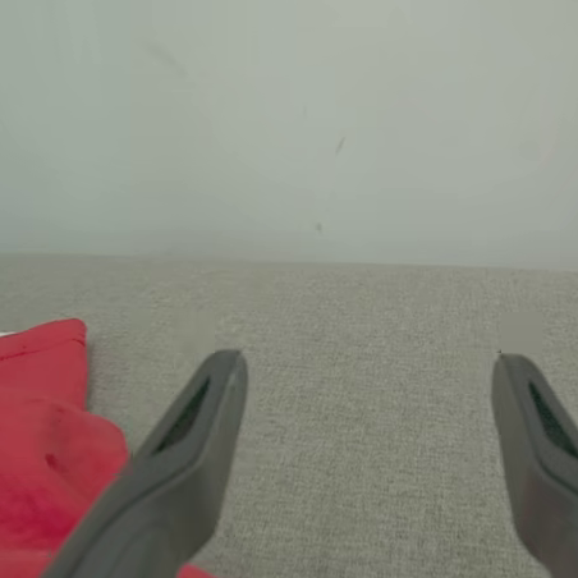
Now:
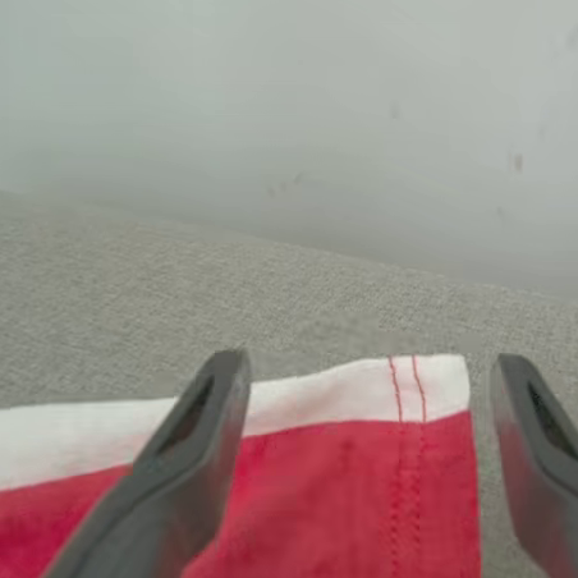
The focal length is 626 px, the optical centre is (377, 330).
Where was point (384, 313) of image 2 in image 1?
[174, 270]
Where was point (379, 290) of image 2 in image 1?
[171, 264]
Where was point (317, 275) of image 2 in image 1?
[140, 262]
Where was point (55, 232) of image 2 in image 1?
out of view
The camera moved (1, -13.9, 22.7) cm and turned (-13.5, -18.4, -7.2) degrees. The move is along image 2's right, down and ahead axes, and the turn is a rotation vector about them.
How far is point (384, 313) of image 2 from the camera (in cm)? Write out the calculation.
Same point in image 1: (174, 270)
Lens distortion: small
With the camera's turn undone = (174, 270) rotated by (13.5, 18.4, 7.2) degrees = (395, 108)
Parallax in y = 108 - 313 = -205 px
Pixels from centre = 108 - 330 = -222 px
Depth = (focal length × move down - pixels from centre × move ahead) / parallax = (626 × (-13.9) - (-222) × 22.7) / (-205) = (-8701.4 - (-5039.4)) / (-205) = -3662 / (-205) = 17.9 cm
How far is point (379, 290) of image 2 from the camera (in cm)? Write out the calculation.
Same point in image 1: (171, 264)
Lens distortion: small
With the camera's turn undone = (171, 264) rotated by (13.5, 18.4, 7.2) degrees = (393, 101)
Parallax in y = 101 - 290 = -189 px
Pixels from centre = 101 - 330 = -229 px
Depth = (focal length × move down - pixels from centre × move ahead) / parallax = (626 × (-13.9) - (-229) × 22.7) / (-189) = (-8701.4 - (-5198.3)) / (-189) = -3503.1 / (-189) = 18.5 cm
